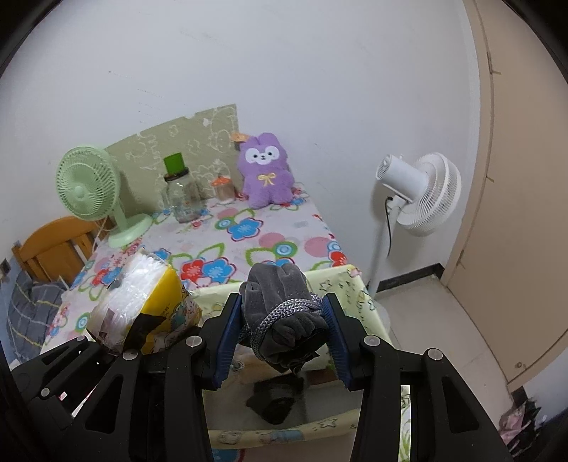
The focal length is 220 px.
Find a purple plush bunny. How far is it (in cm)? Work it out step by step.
Pixel: (263, 166)
Endpoints: (242, 174), (287, 165)
Apparent span = √((287 − 242)² + (174 − 165)²) = 46 px
Physical span ≈ 12.3 cm
Distance from the camera = focal length × physical span / apparent span = 220 × 12.3 / 46 = 58.8 cm
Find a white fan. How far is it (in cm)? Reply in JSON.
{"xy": [426, 188], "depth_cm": 53.6}
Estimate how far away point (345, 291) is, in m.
0.229
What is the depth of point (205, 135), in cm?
56.7
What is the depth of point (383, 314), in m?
1.015
